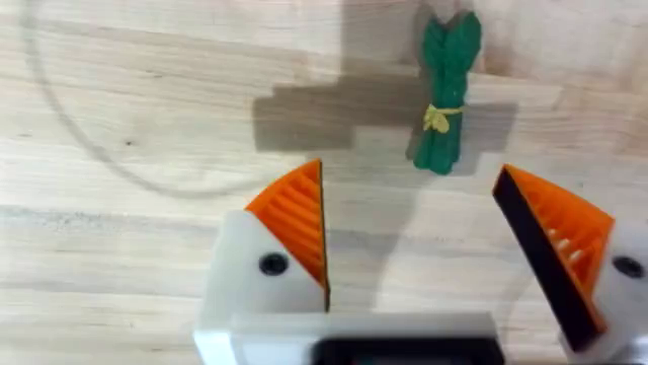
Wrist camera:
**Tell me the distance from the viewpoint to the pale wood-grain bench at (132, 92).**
239 mm

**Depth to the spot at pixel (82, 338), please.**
315 mm

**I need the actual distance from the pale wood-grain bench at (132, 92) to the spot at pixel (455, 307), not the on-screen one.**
302 mm

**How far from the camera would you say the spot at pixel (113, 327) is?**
312 mm

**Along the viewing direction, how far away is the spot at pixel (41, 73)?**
232 mm

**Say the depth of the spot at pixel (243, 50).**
232 mm

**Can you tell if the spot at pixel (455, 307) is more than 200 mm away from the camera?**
yes

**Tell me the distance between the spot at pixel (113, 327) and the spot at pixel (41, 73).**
207 mm

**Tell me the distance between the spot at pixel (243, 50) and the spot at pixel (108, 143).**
113 mm

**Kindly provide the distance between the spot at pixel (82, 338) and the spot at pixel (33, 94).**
204 mm

